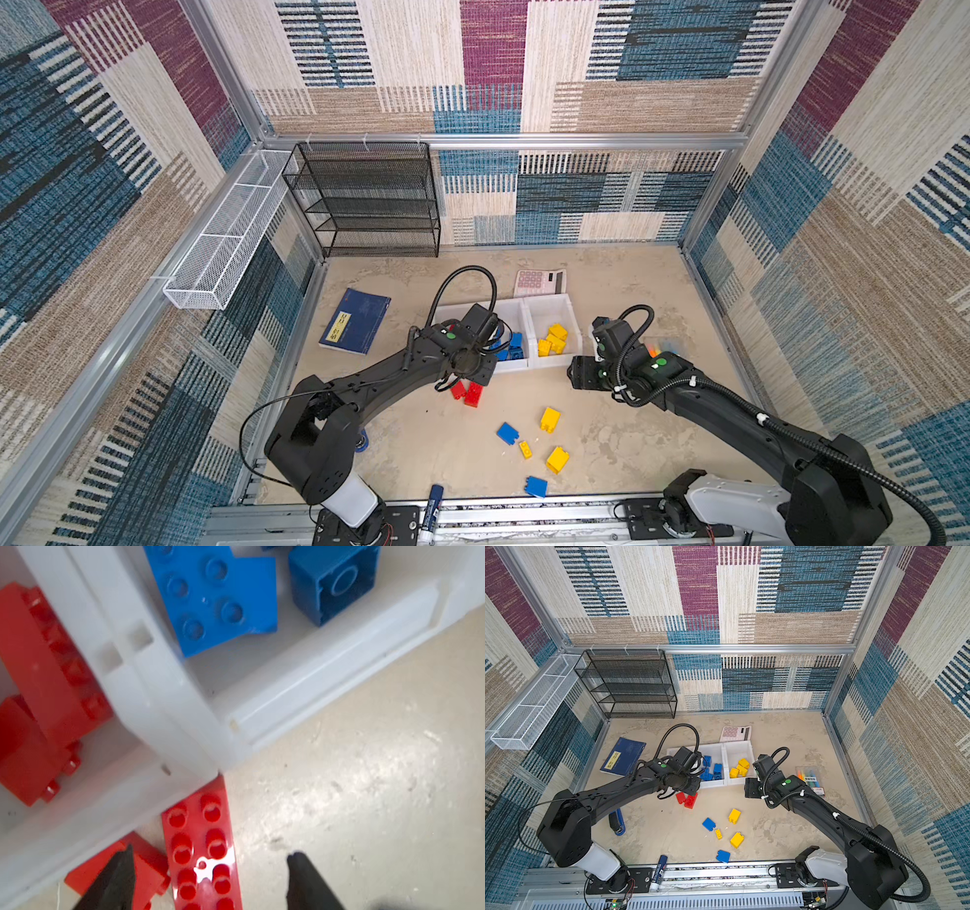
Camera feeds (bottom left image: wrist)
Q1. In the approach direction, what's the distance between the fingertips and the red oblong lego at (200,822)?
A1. About 2.0 in.

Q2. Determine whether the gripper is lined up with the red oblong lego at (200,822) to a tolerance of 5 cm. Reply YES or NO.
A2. YES.

